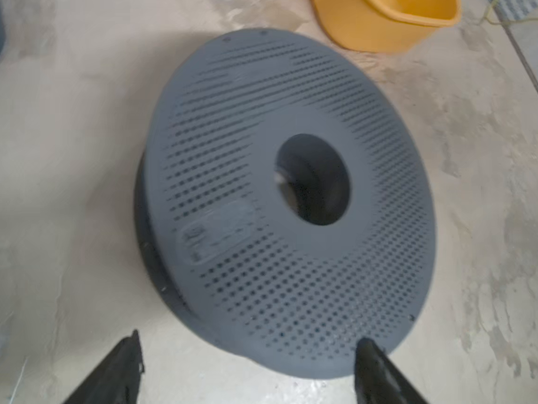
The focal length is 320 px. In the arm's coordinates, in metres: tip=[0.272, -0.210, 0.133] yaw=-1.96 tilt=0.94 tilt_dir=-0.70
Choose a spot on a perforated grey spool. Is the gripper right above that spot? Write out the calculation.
Perforated grey spool: pixel (282, 281)
Spot straight below the gripper: (170, 342)
Error right in the picture ≈ 0.042 m
Error up in the picture ≈ 0.027 m
Picture right, in the arm's axes = (cos(yaw), sin(yaw)) = (cos(-1.96), sin(-1.96)) = (-0.379, -0.925)
Picture up, in the arm's axes = (-sin(yaw), cos(yaw)) = (0.925, -0.379)
Move = error right * picture right + error up * picture up = 0.042 * (-0.379, -0.925) + 0.027 * (0.925, -0.379) = (0.009, -0.049) m
Target = tip + move = (0.272, -0.210) + (0.009, -0.049) = (0.281, -0.259) m
Distance to move = sqrt(0.009^2 + (-0.049)^2) = 0.050 m
Lined up (within 0.02 m)? 0.050 >= 0.02, so no
